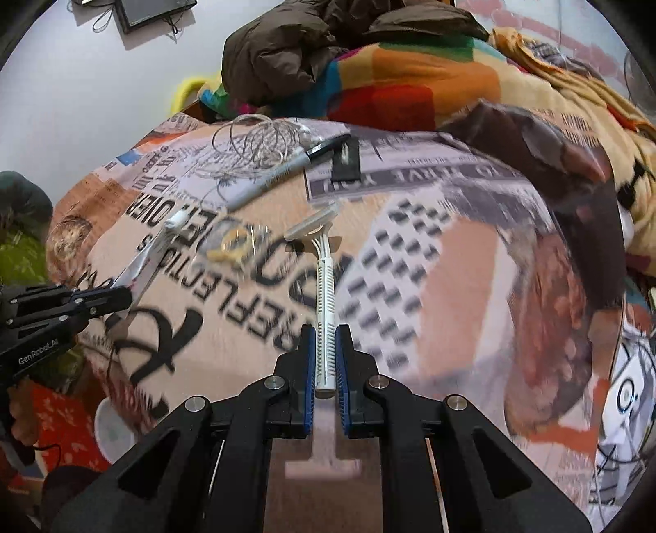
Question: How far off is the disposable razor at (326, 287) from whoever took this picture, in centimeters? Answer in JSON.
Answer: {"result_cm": 14.1}

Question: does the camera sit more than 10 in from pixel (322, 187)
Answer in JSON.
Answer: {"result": false}

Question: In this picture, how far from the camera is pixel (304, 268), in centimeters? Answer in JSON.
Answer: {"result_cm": 15.9}

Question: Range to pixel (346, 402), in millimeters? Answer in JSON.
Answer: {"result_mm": 70}

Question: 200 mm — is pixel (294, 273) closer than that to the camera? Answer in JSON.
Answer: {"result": true}

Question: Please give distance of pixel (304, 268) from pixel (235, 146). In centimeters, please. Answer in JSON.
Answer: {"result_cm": 22.9}

